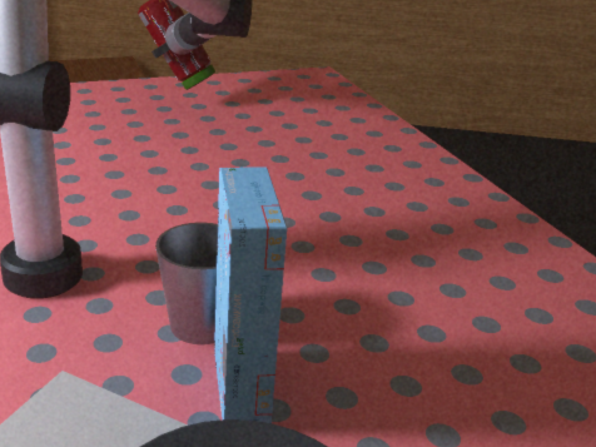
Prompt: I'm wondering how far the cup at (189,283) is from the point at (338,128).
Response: About 60.3 centimeters

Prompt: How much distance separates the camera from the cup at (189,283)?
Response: About 60.3 centimeters

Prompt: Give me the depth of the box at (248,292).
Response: About 49.5 centimeters

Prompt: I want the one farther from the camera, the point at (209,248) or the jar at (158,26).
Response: The jar at (158,26)

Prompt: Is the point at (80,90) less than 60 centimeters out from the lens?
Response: No

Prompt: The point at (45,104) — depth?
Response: About 59.7 centimeters

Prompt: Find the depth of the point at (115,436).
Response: About 53.9 centimeters

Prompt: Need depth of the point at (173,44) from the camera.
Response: About 105.1 centimeters

